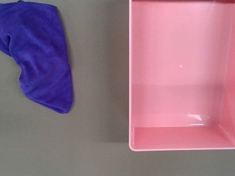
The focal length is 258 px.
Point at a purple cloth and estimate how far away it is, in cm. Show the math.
Pixel: (34, 52)
Opposite edges: (24, 1), (39, 103)
Apparent span = sqrt((39 - 24)**2 + (103 - 1)**2) = 103 px
Actual span ~ 21.9 cm
Depth = focal length * actual span / apparent span = 258 * 21.9 / 103 = 54.9 cm
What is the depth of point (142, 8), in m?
0.542
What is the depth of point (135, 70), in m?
0.586
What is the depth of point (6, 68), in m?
0.579
